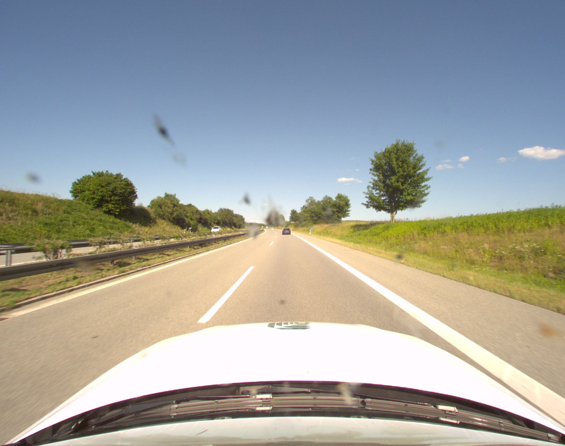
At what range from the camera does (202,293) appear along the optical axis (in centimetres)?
617

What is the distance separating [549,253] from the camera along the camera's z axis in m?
9.33

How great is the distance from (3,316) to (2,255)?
141 inches

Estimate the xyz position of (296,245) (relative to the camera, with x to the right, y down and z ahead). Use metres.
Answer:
(1.24, 1.95, 22.29)

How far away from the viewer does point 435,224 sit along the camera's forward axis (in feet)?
62.9

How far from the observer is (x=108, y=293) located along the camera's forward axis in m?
6.40

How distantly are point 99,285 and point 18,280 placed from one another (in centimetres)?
169

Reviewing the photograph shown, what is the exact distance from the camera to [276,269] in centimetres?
966

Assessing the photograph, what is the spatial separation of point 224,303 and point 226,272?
377 cm

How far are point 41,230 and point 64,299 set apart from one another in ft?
86.2

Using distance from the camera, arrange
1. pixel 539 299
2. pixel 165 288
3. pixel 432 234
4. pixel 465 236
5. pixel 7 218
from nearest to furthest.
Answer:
pixel 539 299, pixel 165 288, pixel 465 236, pixel 432 234, pixel 7 218

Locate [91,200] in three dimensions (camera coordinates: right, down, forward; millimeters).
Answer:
(-26949, -3108, 36533)

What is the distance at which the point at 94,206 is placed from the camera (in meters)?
36.6

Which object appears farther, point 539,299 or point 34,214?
point 34,214

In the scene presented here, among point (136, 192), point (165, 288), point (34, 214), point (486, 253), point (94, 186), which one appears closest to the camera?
point (165, 288)

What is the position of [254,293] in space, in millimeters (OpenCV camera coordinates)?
(-664, 1659, 6060)

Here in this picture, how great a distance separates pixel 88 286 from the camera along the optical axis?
279 inches

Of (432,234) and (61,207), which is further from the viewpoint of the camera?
(61,207)

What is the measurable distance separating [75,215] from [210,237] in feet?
64.1

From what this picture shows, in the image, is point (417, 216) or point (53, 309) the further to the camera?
point (417, 216)

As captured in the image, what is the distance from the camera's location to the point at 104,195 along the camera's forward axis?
37118 mm

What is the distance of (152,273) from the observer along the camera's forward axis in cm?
925

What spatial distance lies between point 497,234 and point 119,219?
4529cm
